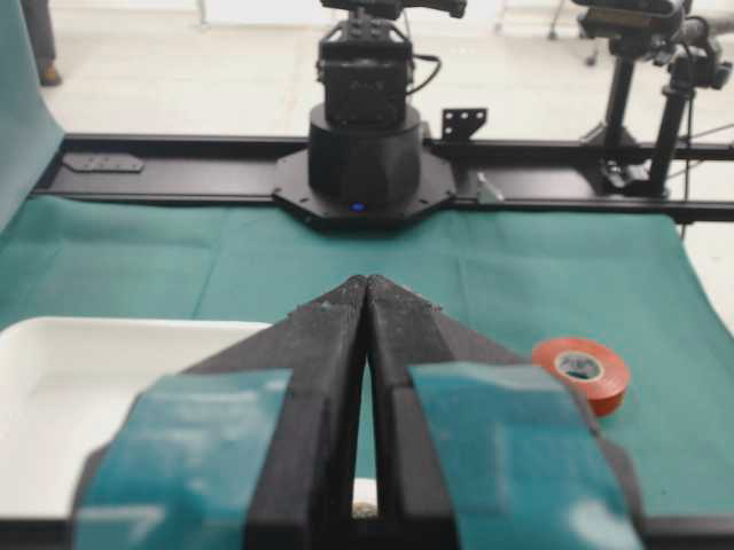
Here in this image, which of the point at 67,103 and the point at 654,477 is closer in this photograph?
the point at 654,477

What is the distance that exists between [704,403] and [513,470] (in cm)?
54.4

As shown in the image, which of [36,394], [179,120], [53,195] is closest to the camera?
[36,394]

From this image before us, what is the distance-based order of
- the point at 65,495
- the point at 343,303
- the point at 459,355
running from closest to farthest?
the point at 459,355 → the point at 343,303 → the point at 65,495

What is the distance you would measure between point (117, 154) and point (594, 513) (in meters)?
0.932

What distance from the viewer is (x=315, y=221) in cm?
76.7

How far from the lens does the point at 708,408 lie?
0.551m

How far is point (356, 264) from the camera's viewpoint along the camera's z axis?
28.28 inches

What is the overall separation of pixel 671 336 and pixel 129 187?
60.2cm

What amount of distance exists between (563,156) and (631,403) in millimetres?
466

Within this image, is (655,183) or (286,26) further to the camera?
(286,26)

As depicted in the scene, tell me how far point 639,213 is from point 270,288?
43.2 centimetres

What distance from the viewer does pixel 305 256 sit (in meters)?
0.730

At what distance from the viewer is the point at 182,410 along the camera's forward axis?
3.29 inches

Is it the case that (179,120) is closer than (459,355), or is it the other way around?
(459,355)

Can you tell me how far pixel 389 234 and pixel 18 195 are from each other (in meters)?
0.407

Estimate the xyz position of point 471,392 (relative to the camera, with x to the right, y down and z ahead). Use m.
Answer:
(0.014, 0.015, 0.090)

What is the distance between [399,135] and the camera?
761 millimetres

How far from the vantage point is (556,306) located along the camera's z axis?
26.15 inches

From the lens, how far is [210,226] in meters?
0.776

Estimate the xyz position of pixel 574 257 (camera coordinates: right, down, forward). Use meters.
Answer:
(0.220, -0.012, 0.738)

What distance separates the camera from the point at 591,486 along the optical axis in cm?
7.5

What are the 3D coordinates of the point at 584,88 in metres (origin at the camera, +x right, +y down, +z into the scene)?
(1.202, -0.951, 3.839)
